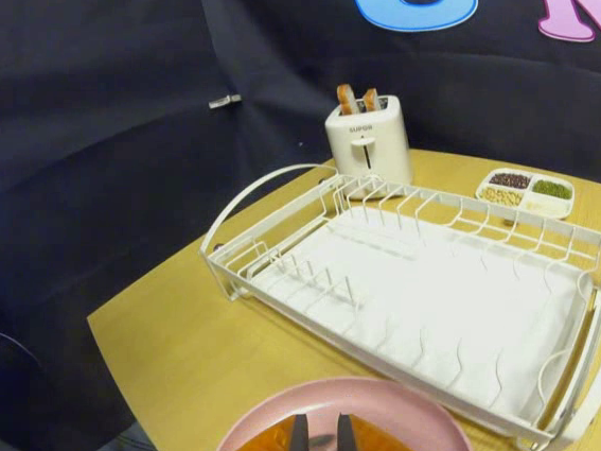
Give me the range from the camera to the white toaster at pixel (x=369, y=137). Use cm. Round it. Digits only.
50

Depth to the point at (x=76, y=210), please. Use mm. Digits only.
787

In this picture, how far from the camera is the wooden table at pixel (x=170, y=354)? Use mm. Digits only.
368

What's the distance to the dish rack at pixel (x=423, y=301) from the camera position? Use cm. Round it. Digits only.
33

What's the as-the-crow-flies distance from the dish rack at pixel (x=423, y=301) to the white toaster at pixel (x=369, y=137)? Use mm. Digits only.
299

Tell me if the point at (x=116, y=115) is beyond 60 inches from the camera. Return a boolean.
false

